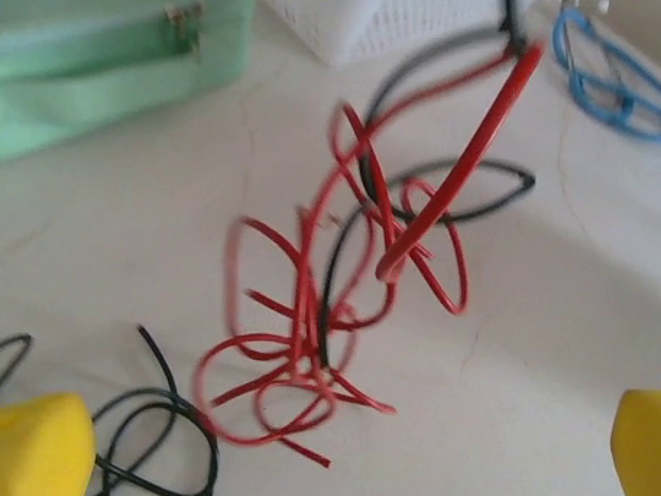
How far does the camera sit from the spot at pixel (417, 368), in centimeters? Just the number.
33.1

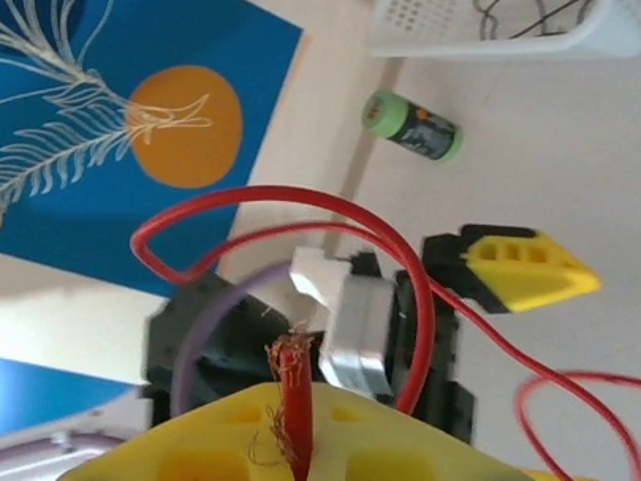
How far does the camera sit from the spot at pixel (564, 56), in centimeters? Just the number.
57.2

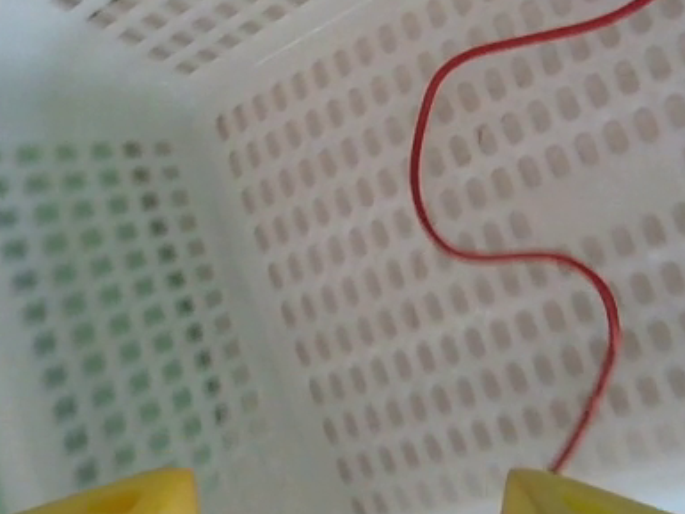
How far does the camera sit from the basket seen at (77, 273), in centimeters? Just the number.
22.8

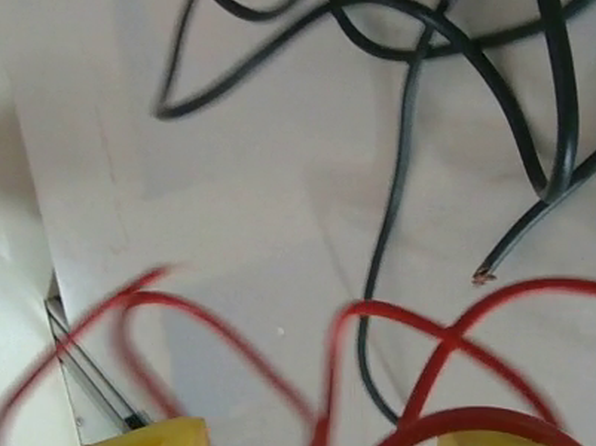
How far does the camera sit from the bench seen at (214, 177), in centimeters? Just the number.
24.4

